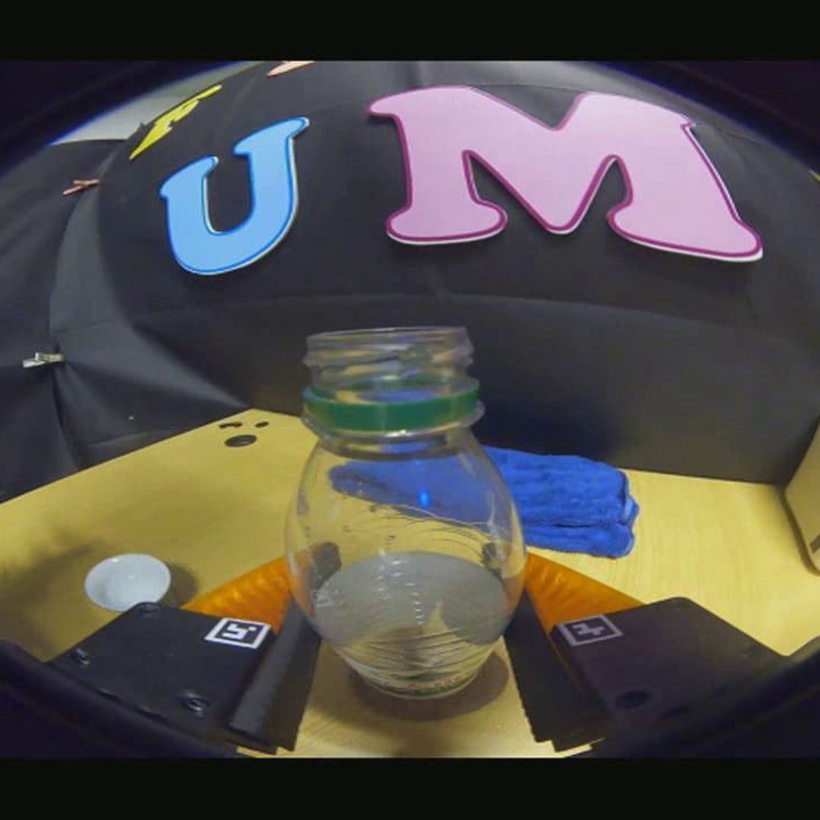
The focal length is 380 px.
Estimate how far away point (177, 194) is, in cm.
42.7
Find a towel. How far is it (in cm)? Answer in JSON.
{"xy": [575, 505], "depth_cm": 36.1}
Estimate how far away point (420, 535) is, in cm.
8.4
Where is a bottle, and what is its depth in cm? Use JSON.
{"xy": [403, 533], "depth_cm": 8.4}
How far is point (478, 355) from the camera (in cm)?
46.6
